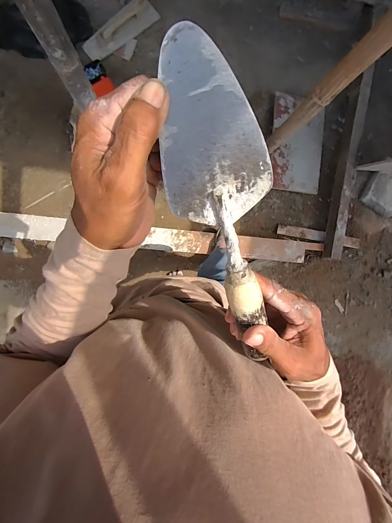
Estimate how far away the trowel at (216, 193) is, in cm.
21.7
